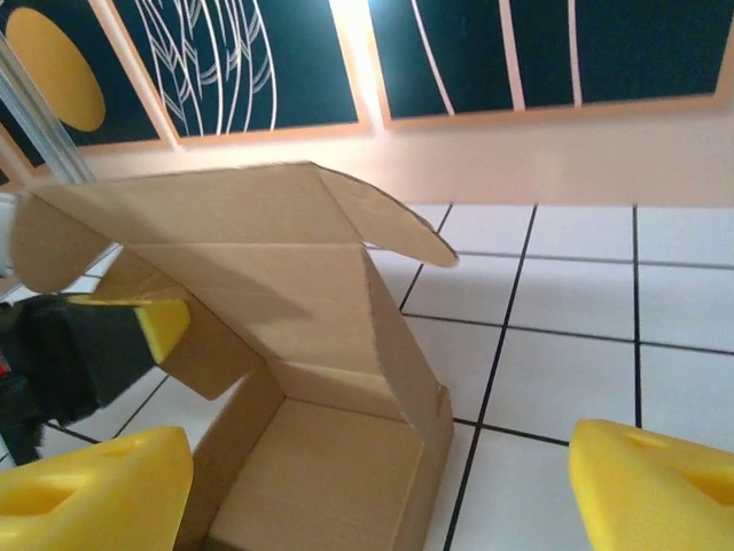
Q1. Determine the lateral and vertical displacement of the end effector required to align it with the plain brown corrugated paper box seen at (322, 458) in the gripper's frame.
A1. Left by 35 millimetres / down by 192 millimetres.

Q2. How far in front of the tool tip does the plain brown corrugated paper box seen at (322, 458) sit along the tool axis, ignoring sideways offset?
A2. 170 millimetres.

